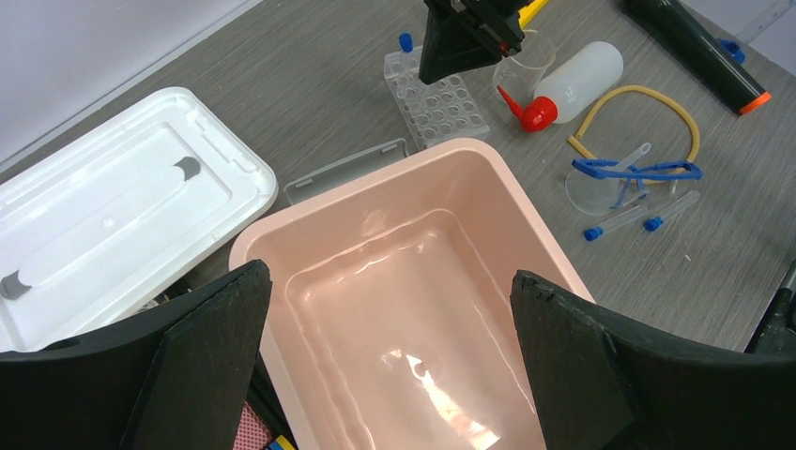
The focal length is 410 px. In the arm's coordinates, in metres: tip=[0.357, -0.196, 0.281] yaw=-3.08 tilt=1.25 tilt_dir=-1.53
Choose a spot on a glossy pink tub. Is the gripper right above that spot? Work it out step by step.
Glossy pink tub: pixel (393, 255)
Going straight down, the gripper lands at: (376, 345)
Offset right in the picture ≈ 0.017 m
Offset up in the picture ≈ 0.091 m
Picture right, in the arm's axes = (cos(yaw), sin(yaw)) = (cos(-3.08), sin(-3.08)) = (-0.998, -0.062)
Picture up, in the arm's axes = (-sin(yaw), cos(yaw)) = (0.062, -0.998)
Move = offset right × picture right + offset up × picture up = 0.017 × (-0.998, -0.062) + 0.091 × (0.062, -0.998) = (-0.011, -0.092) m
New position = tip + move = (0.357, -0.196) + (-0.011, -0.092) = (0.346, -0.288) m
Distance to move = √((-0.011)² + (-0.092)²) = 0.093 m
Lined up (within 0.02 m)? 0.093 ≥ 0.02, so no
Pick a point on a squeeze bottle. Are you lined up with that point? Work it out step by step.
Squeeze bottle: pixel (571, 88)
Going straight down, the gripper lands at: (376, 345)
Offset right in the picture ≈ 0.217 m
Offset up in the picture ≈ 0.278 m
Picture right, in the arm's axes = (cos(yaw), sin(yaw)) = (cos(-3.08), sin(-3.08)) = (-0.998, -0.062)
Picture up, in the arm's axes = (-sin(yaw), cos(yaw)) = (0.062, -0.998)
Move = offset right × picture right + offset up × picture up = 0.217 × (-0.998, -0.062) + 0.278 × (0.062, -0.998) = (-0.199, -0.291) m
New position = tip + move = (0.357, -0.196) + (-0.199, -0.291) = (0.158, -0.487) m
Distance to move = √((-0.199)² + (-0.291)²) = 0.353 m
Lined up (within 0.02 m)? 0.353 ≥ 0.02, so no
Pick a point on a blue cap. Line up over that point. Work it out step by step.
Blue cap: pixel (592, 233)
Going straight down, the gripper lands at: (376, 345)
Offset right in the picture ≈ 0.237 m
Offset up in the picture ≈ 0.119 m
Picture right, in the arm's axes = (cos(yaw), sin(yaw)) = (cos(-3.08), sin(-3.08)) = (-0.998, -0.062)
Picture up, in the arm's axes = (-sin(yaw), cos(yaw)) = (0.062, -0.998)
Move = offset right × picture right + offset up × picture up = 0.237 × (-0.998, -0.062) + 0.119 × (0.062, -0.998) = (-0.229, -0.133) m
New position = tip + move = (0.357, -0.196) + (-0.229, -0.133) = (0.128, -0.329) m
Distance to move = √((-0.229)² + (-0.133)²) = 0.265 m
Lined up before the move (within 0.02 m)? 0.265 ≥ 0.02, so no
